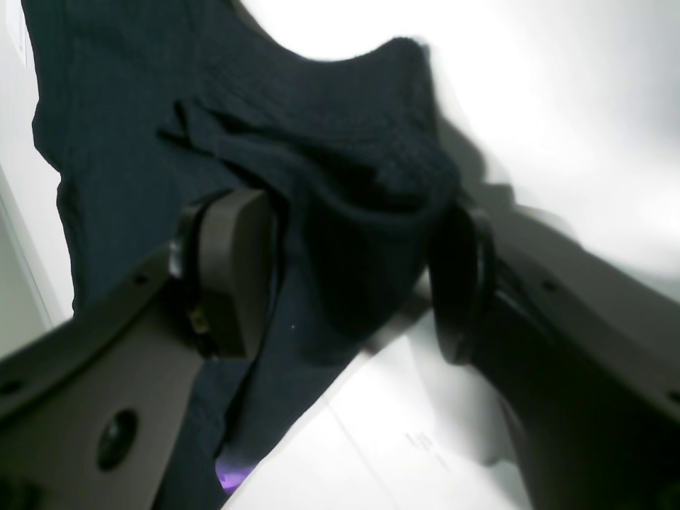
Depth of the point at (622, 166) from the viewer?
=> 0.098 metres.
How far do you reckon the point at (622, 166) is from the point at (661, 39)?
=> 0.029 metres.
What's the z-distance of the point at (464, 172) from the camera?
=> 0.113 metres.
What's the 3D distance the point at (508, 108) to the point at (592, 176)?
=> 0.030 metres.
